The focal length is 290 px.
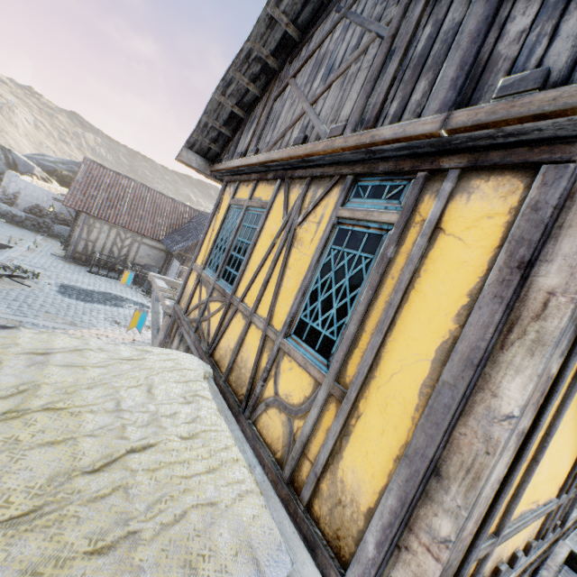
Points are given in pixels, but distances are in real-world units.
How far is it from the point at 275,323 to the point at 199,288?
2589mm

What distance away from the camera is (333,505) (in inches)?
79.1

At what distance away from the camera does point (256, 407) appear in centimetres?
299

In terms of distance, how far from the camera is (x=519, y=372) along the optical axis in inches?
57.7

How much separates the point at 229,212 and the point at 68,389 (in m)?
3.76

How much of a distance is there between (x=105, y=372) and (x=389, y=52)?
3921mm

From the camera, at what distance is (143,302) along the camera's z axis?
50.0 ft

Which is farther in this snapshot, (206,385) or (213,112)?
(213,112)

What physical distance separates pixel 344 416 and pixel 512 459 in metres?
0.97

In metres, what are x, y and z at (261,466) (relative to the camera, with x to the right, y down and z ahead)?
(-0.24, 1.61, 2.61)

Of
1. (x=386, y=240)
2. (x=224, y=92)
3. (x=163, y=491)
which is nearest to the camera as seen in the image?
(x=163, y=491)

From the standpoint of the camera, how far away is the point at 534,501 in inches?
91.9

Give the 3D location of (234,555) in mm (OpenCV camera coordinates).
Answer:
(-301, 1502, 1621)

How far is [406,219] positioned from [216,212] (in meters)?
4.45

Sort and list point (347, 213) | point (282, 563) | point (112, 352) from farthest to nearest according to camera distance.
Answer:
point (112, 352), point (347, 213), point (282, 563)

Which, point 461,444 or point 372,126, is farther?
point 372,126

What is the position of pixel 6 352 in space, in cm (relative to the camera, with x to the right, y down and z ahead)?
(-237, 54, 243)

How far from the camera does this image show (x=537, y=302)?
149 centimetres

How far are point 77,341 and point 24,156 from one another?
39594 mm

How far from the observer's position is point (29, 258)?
1445 cm

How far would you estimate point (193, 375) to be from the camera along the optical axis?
3359 millimetres

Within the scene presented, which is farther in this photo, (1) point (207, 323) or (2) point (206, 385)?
(1) point (207, 323)

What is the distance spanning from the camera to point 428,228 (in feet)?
6.64
